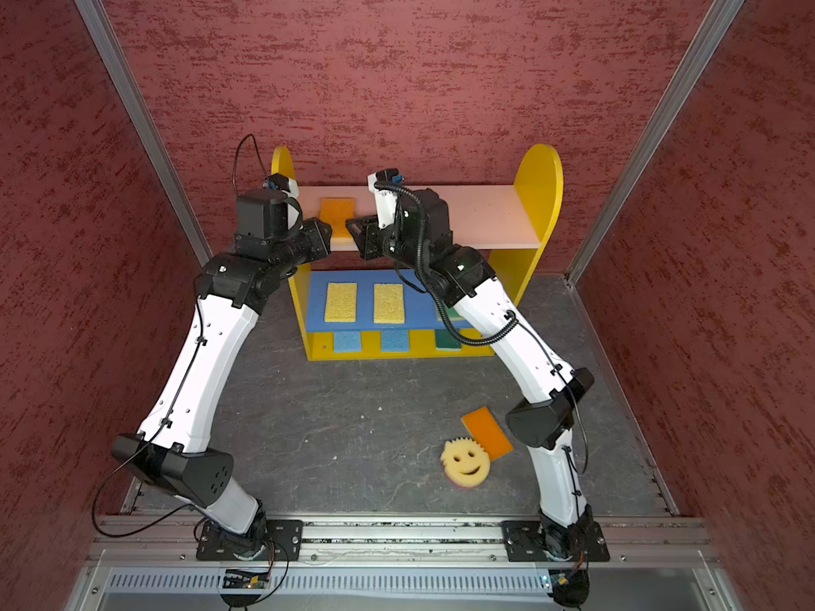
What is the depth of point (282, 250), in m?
0.553
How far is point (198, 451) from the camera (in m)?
0.433
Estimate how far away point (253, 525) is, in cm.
65.3
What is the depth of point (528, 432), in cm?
56.4
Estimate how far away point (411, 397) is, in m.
0.965
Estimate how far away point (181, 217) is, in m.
1.073
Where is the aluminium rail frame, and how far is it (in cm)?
(659, 570), 76.7 cm
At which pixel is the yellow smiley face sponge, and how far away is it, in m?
(464, 462), 0.824 m
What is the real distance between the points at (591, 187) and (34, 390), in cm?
130.7
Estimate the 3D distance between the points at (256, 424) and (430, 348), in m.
0.489
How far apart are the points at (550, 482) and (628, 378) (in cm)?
55.9
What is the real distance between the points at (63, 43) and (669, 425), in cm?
145.9
